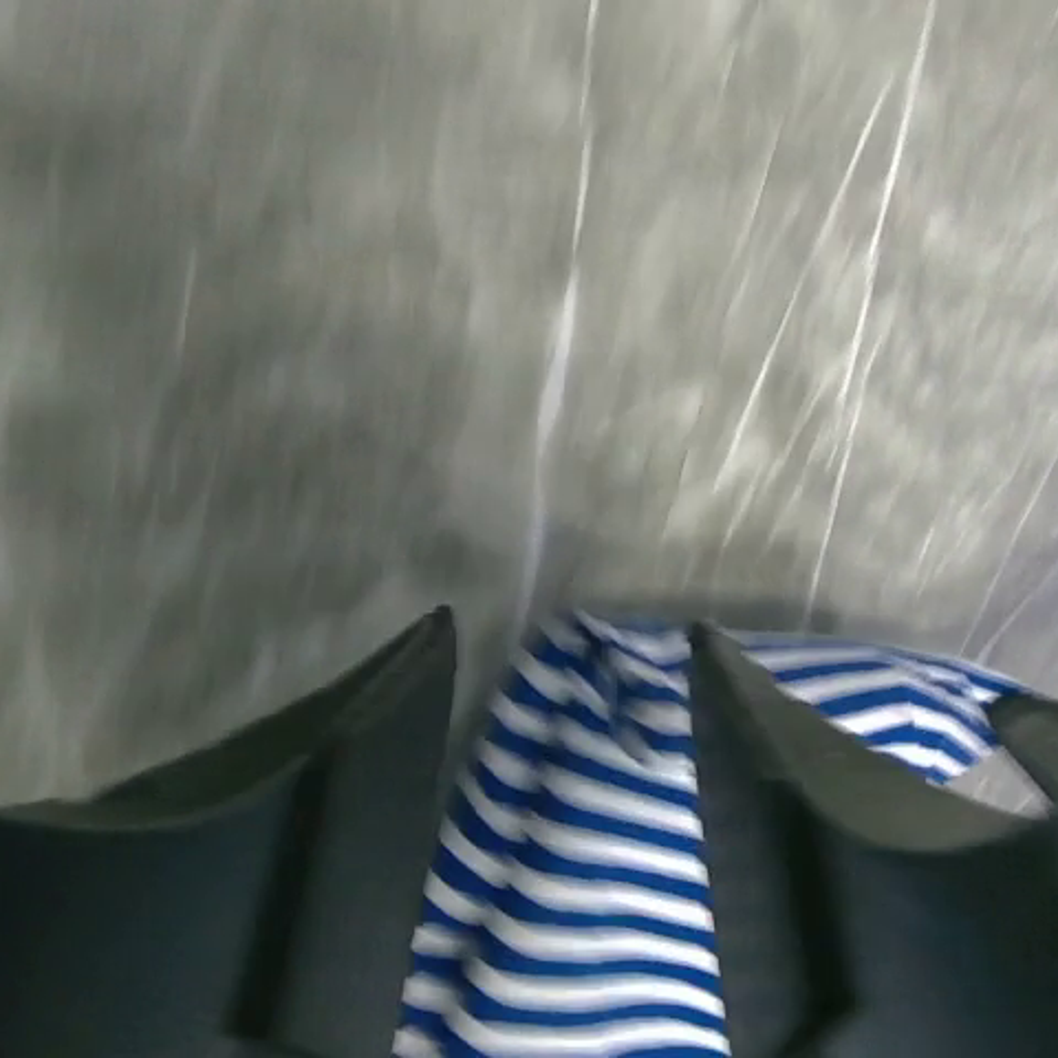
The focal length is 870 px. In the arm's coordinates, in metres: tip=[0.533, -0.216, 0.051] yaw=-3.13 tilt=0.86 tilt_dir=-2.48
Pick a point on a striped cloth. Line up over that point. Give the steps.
Striped cloth: pixel (560, 942)
Where the gripper would land: (473, 580)
Error right in the image ~ 0.014 m
Error up in the image ~ -0.102 m
Image right, in the arm's axes = (cos(yaw), sin(yaw)) = (cos(-3.13), sin(-3.13)) = (-1.000, -0.012)
Image up, in the arm's axes = (-sin(yaw), cos(yaw)) = (0.012, -1.000)
Move = error right * image right + error up * image up = 0.014 * (-1.000, -0.012) + (-0.102) * (0.012, -1.000) = (-0.015, 0.102) m
Target = tip + move = (0.533, -0.216) + (-0.015, 0.102) = (0.518, -0.114) m
Length of the move = sqrt((-0.015)**2 + 0.102**2) = 0.103 m
Already lined up (within 0.02 m)? 0.103 >= 0.02, so no
